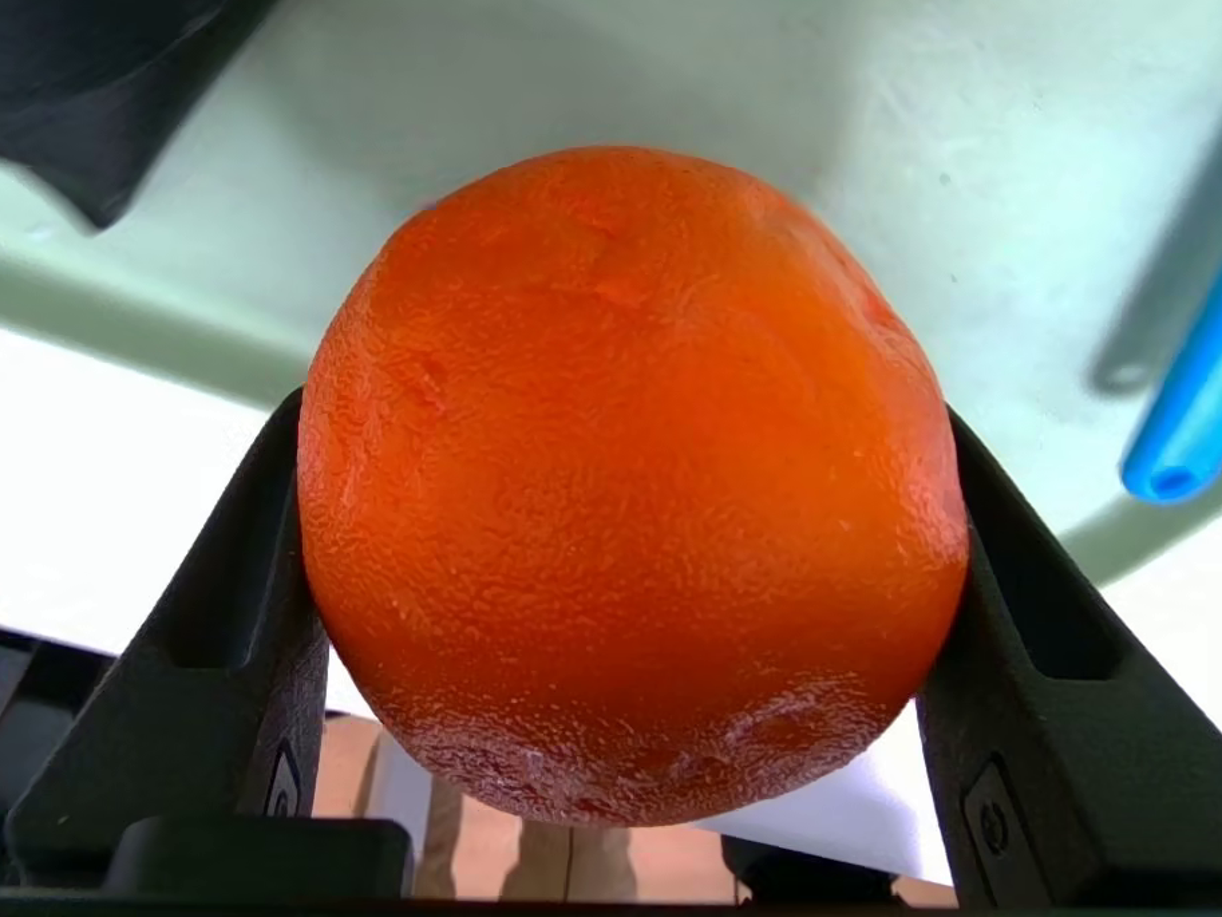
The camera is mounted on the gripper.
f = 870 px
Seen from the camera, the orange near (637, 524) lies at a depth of 7 centimetres.
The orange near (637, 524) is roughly 6 centimetres across.
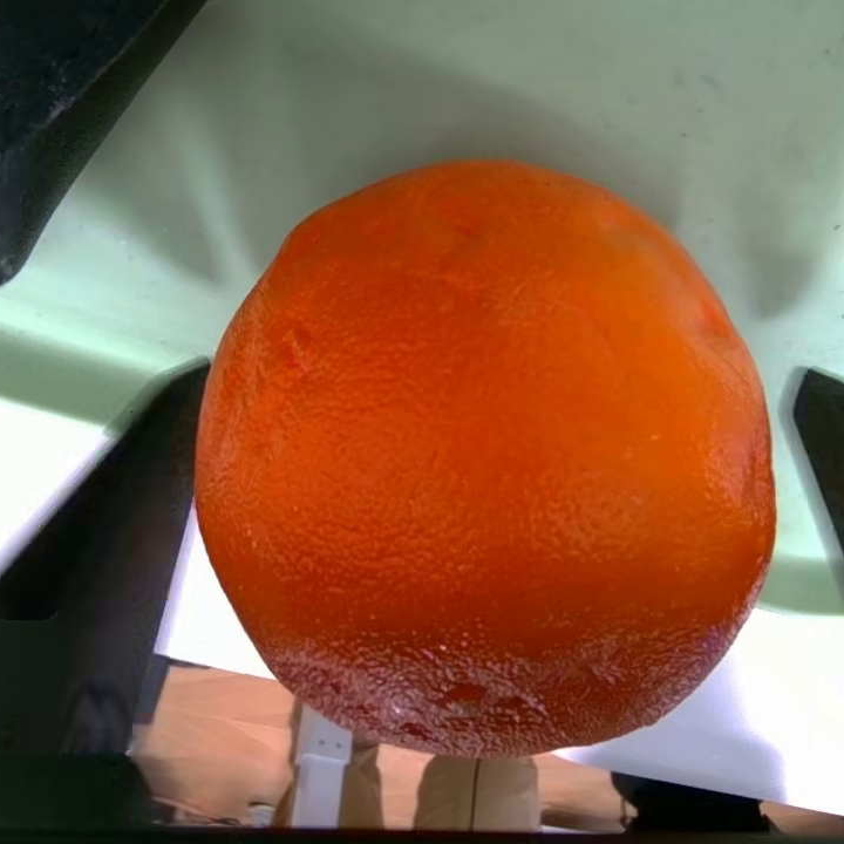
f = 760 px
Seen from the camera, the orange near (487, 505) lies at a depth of 7 centimetres.
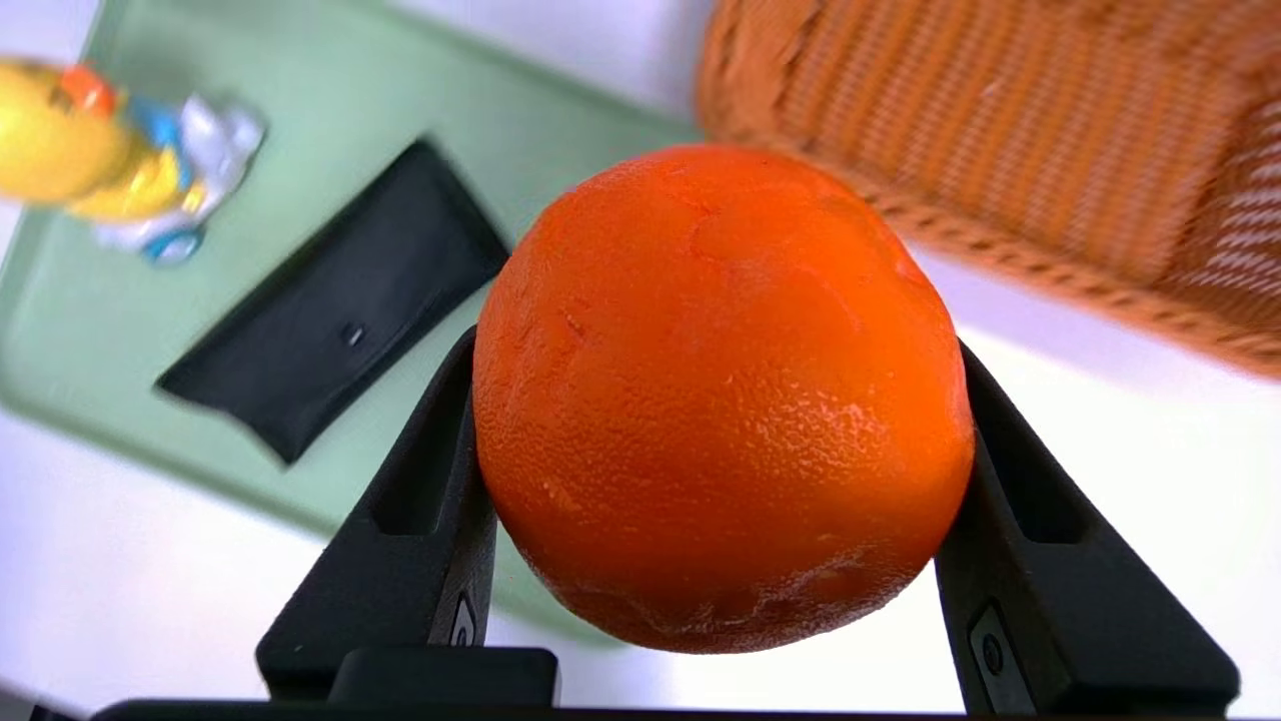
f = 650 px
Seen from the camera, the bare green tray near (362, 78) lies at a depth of 34 centimetres.
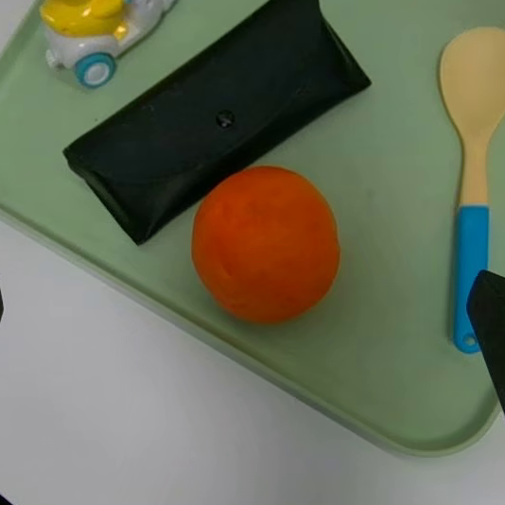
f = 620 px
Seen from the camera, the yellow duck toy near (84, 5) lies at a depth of 36 centimetres.
